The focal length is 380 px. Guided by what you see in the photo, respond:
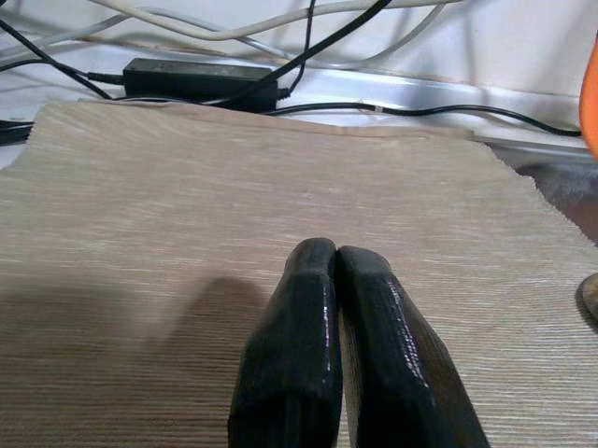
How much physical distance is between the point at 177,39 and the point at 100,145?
175mm

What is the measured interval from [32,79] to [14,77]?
0.01 metres

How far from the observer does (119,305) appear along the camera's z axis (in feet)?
0.46

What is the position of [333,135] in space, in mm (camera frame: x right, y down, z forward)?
(27, -75, 320)

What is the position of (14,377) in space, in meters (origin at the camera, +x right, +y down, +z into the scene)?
(-0.086, 0.046, 0.112)

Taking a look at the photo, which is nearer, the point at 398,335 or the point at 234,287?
the point at 398,335

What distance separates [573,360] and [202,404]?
0.439 feet

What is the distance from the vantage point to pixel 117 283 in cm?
15.1

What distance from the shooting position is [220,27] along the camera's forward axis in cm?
36.7

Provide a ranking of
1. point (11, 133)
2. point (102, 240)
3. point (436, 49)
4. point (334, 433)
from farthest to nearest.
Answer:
point (436, 49)
point (11, 133)
point (102, 240)
point (334, 433)

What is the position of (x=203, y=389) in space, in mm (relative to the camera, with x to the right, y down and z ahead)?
(-30, 51, 115)

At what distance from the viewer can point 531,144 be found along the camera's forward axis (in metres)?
0.37

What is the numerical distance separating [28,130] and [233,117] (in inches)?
5.79

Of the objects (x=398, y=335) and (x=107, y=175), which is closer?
(x=398, y=335)

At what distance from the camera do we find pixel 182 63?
1.190 ft

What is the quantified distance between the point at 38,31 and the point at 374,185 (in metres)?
0.36

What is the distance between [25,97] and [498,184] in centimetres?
38.7

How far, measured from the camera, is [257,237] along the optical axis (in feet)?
0.61

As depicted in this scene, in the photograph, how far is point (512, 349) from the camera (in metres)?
0.14

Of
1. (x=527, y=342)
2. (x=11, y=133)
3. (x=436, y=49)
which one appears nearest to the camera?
(x=527, y=342)

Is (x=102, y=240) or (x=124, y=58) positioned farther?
(x=124, y=58)

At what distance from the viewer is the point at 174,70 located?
340mm

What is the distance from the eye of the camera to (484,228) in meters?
0.22
